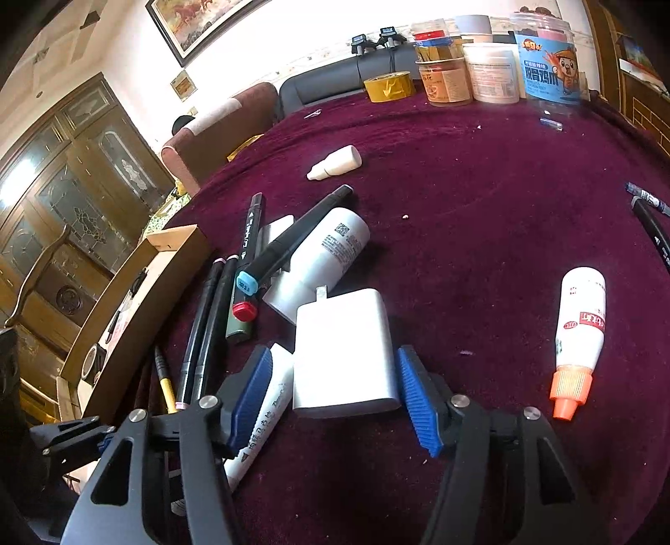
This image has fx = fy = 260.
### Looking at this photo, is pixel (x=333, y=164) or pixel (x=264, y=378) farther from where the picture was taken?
pixel (x=333, y=164)

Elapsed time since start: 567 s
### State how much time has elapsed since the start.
567 seconds have elapsed since the start.

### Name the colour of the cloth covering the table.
Dark purple or maroon.

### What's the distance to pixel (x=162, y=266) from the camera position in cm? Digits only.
31.6

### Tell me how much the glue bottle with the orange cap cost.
Can't tell from the photo.

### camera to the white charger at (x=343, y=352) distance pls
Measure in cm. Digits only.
11.0

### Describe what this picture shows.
A robot gripper with blue pads is positioned around a white block-shaped item on a cloth-covered table scattered with markers, small white bottles, tubs and a wooden tray.

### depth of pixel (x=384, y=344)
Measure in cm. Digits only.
10.6

